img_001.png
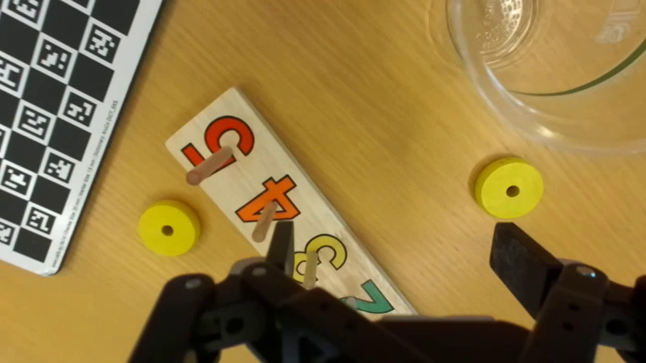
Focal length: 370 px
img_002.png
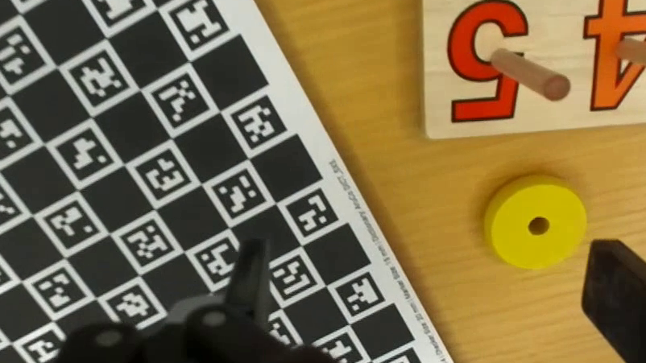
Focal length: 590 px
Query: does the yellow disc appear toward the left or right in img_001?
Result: Left.
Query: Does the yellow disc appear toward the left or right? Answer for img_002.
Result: Right.
